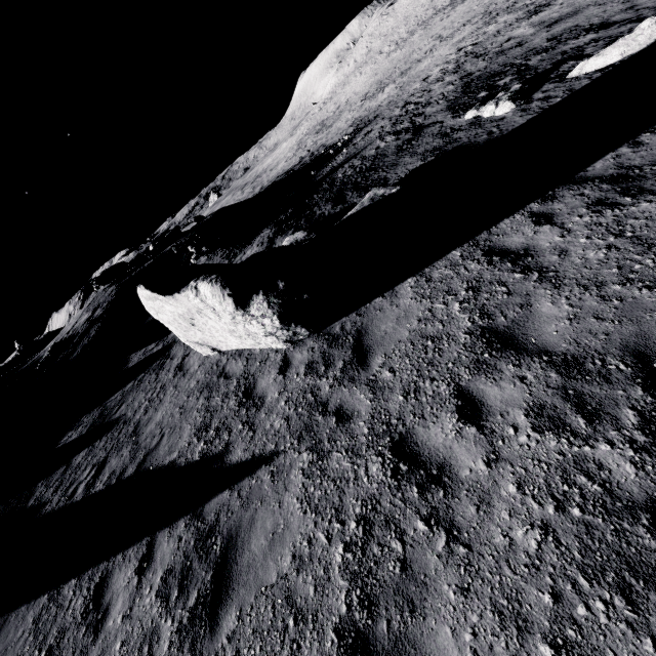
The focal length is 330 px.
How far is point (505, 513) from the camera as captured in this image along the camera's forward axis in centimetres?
334

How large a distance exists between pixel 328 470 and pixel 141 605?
11.5 ft

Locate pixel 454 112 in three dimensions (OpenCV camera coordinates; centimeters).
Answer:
(550, -937, 1425)

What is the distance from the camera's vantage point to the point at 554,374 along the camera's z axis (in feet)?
13.1

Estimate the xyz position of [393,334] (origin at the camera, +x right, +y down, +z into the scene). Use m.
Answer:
(1.21, 0.12, 6.11)

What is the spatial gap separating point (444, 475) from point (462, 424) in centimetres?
68

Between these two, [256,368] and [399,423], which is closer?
[399,423]

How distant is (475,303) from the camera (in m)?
5.51

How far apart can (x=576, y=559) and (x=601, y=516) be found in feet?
1.46

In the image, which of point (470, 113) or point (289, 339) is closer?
point (289, 339)

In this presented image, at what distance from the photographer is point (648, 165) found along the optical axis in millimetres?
5531

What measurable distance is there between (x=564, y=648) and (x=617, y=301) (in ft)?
12.3

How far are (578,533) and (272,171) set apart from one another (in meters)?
66.9

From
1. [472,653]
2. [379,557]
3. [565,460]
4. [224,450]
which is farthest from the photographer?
[224,450]

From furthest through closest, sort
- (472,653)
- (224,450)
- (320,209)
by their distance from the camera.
1. (320,209)
2. (224,450)
3. (472,653)

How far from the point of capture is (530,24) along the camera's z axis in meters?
17.5

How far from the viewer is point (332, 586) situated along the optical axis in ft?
12.3

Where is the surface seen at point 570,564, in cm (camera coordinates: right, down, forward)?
(210, 205, 284)

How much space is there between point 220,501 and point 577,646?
190 inches

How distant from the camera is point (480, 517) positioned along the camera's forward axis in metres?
3.43

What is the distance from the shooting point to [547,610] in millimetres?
2732

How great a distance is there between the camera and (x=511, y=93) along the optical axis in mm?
11125

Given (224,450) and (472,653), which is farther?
(224,450)
